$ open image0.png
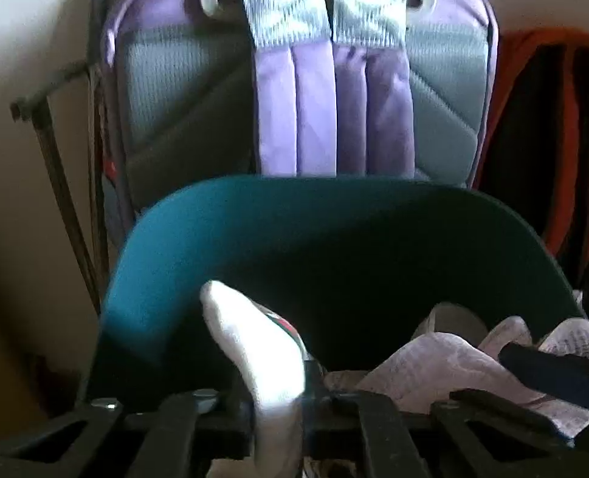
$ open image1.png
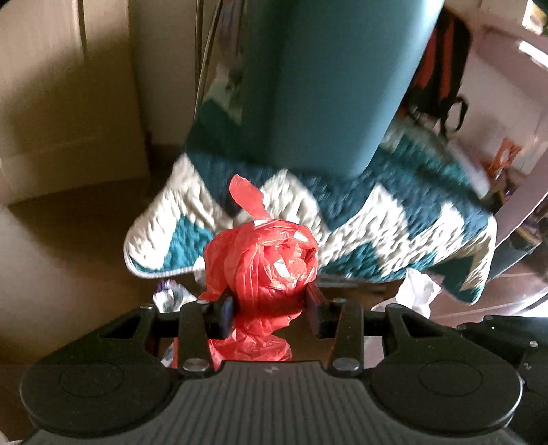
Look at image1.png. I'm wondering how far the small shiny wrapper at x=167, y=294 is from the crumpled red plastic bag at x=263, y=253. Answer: The distance of the crumpled red plastic bag at x=263, y=253 from the small shiny wrapper at x=167, y=294 is about 54.0 cm.
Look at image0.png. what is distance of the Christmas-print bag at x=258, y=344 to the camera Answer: The camera's distance to the Christmas-print bag at x=258, y=344 comes out to 11.1 cm.
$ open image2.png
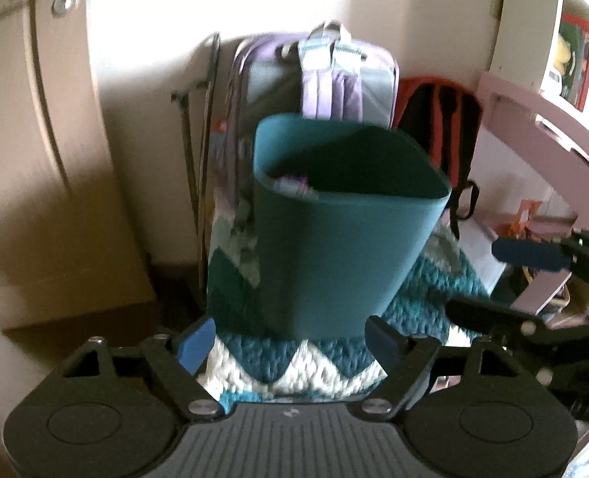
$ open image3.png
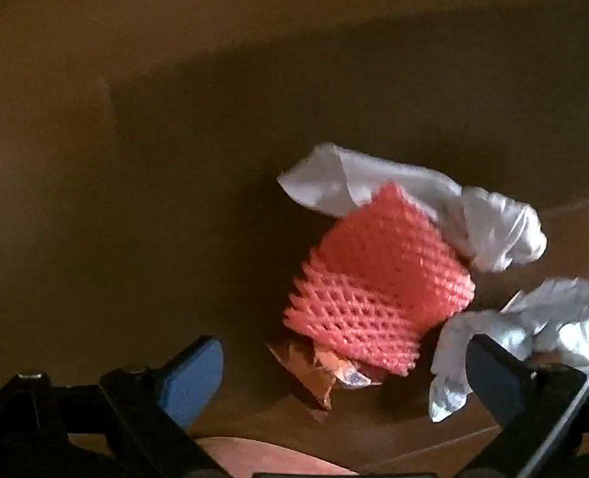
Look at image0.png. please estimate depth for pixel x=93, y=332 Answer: Pixel x=93, y=332 is at a depth of 71.4 cm.
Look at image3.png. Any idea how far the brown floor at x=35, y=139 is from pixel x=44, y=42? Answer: The vector from the brown floor at x=35, y=139 to pixel x=44, y=42 has a length of 6.1 cm.
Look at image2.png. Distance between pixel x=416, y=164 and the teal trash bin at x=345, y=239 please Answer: The straight-line distance between pixel x=416, y=164 and the teal trash bin at x=345, y=239 is 17.6 cm.
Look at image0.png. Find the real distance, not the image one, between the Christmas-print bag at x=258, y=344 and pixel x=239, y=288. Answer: A string stretched from the Christmas-print bag at x=258, y=344 to pixel x=239, y=288 would measure 19.4 cm.
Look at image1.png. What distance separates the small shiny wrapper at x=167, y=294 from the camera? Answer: Seen from the camera, the small shiny wrapper at x=167, y=294 lies at a depth of 58.1 cm.
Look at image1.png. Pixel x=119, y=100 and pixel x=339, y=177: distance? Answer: Measured in 3D, the distance from pixel x=119, y=100 to pixel x=339, y=177 is 65.1 cm.
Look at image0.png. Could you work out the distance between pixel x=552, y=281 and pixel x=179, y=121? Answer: The distance separating pixel x=552, y=281 and pixel x=179, y=121 is roughly 24.5 cm.
